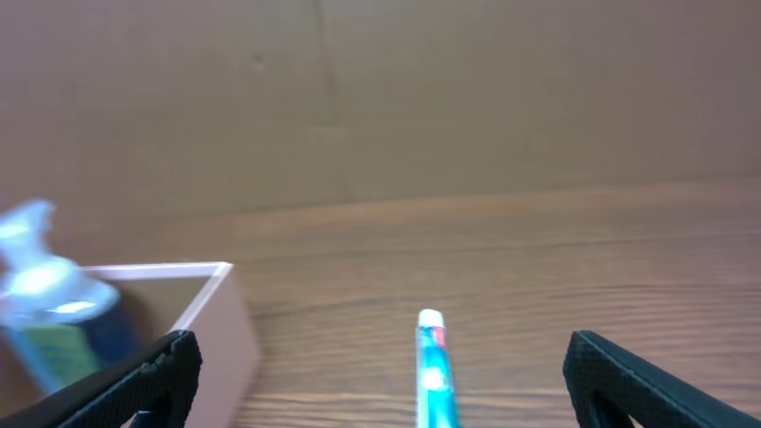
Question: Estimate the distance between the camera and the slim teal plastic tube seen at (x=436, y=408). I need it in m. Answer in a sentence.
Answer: It's about 0.267 metres away.

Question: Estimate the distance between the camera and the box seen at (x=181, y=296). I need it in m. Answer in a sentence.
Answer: It's about 0.329 metres away.

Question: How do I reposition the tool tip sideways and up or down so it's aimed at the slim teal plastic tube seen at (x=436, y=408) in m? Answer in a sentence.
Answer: Jog 0.041 metres to the right and 0.164 metres down.

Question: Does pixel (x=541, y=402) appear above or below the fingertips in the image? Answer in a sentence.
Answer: Pixel (x=541, y=402) appears below the fingertips in the image.

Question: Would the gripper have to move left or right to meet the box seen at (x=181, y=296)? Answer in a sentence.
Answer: The answer is left.

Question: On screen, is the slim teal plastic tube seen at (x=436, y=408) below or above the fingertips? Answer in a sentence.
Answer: The slim teal plastic tube seen at (x=436, y=408) appears below the fingertips in the image.

